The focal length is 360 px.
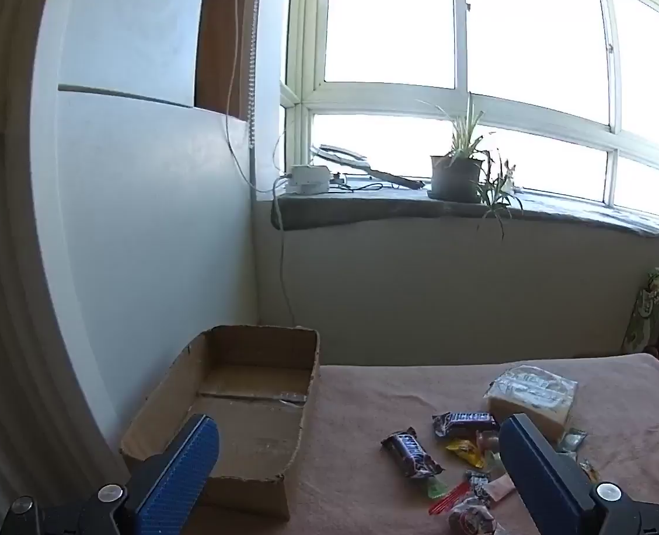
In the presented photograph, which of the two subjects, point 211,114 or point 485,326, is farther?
point 485,326

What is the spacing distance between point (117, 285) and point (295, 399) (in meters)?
0.25

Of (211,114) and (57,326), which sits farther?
(211,114)

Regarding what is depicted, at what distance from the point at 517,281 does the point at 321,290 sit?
1.669ft

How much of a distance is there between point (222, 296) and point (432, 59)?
1.38m

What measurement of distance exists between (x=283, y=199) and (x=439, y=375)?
55.7cm

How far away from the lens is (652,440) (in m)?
0.27

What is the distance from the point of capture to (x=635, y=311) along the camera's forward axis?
82.2 cm

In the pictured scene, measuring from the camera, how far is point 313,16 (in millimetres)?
1315

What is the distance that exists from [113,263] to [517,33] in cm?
185.0

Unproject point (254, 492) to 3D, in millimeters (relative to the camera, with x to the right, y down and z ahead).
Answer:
(-62, 171, 233)

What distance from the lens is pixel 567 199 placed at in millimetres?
1357

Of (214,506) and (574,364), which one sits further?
(574,364)

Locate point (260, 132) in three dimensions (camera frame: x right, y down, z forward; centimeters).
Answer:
(-17.6, -34.0, 84.6)

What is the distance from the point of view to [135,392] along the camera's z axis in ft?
1.17

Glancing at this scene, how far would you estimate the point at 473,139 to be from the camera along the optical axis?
861 millimetres

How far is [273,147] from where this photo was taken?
976 millimetres

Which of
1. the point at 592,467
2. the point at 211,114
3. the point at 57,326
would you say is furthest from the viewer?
the point at 211,114

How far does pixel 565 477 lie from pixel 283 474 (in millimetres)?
223

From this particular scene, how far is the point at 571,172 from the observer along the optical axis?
4.716ft

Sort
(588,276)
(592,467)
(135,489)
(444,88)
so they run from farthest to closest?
1. (444,88)
2. (588,276)
3. (592,467)
4. (135,489)

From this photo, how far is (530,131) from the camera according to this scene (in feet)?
4.57

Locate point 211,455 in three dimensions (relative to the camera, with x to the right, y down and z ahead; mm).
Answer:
(-39, 58, 97)
